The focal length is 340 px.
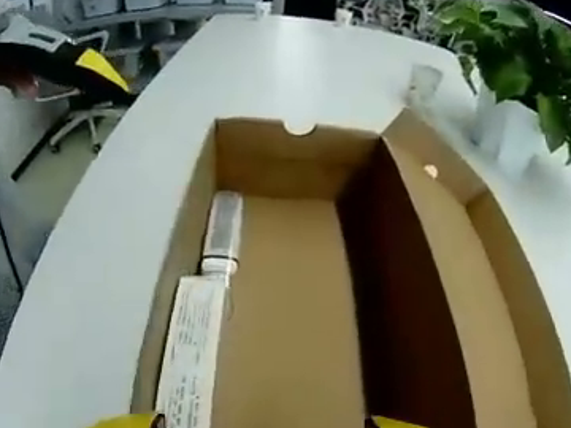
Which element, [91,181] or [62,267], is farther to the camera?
[91,181]

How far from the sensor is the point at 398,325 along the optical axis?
209mm

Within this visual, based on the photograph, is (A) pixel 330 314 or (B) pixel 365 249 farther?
(B) pixel 365 249

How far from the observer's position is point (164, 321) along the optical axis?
159mm

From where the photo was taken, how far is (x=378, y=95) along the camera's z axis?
0.64 metres

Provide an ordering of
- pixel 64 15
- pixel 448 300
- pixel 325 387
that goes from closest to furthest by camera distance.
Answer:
pixel 448 300
pixel 325 387
pixel 64 15

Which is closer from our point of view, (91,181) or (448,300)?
(448,300)

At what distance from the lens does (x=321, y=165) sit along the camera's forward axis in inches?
12.62

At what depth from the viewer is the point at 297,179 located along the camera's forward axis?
1.085 ft

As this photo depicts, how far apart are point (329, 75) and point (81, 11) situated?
2.17 meters

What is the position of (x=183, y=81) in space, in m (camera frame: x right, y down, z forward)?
(-0.189, -0.260, 0.588)

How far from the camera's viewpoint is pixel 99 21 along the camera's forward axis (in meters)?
1.73

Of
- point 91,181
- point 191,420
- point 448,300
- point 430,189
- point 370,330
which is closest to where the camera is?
point 191,420

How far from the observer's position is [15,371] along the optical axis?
0.566ft

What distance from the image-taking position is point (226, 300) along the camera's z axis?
18.5 cm

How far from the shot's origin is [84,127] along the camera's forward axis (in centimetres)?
196.4

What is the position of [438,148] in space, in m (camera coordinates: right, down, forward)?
(0.155, -0.071, 0.314)

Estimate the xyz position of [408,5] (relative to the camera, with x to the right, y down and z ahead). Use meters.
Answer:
(2.276, -3.938, 5.046)

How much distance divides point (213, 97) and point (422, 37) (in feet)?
18.68

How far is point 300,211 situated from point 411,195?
12.9 cm

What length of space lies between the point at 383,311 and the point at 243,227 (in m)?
0.15

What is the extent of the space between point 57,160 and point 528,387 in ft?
7.30

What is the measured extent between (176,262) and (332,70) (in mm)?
676
